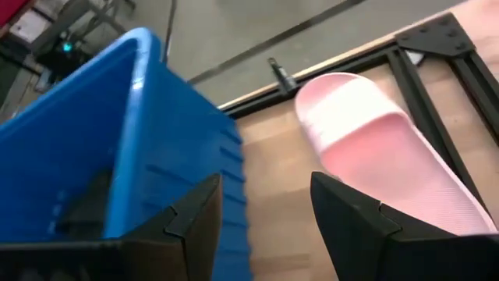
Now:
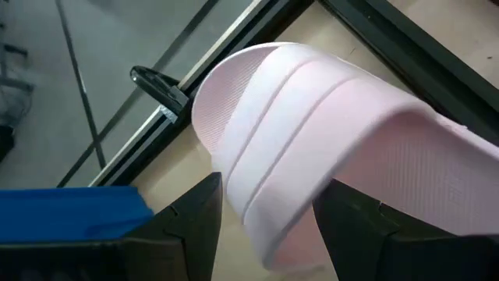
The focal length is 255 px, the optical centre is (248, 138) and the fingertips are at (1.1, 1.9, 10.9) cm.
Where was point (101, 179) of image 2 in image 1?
[225, 109]
